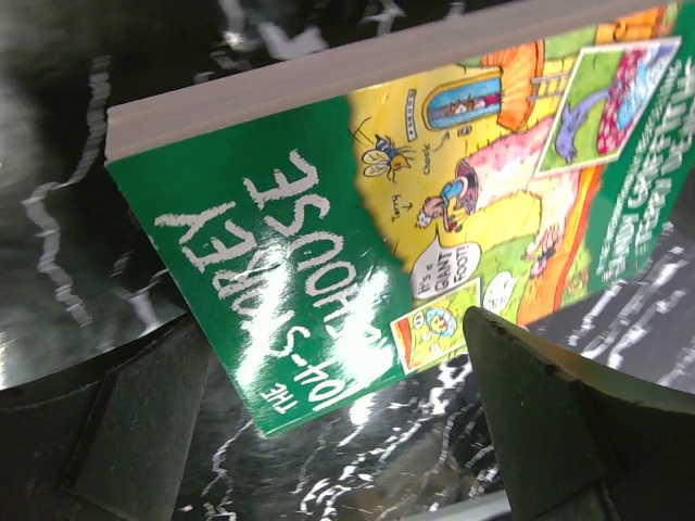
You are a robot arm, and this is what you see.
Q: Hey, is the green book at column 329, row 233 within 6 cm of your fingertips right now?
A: Yes
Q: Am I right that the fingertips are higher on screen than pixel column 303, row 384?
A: Yes
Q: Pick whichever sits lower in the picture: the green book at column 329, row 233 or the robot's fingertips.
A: The robot's fingertips
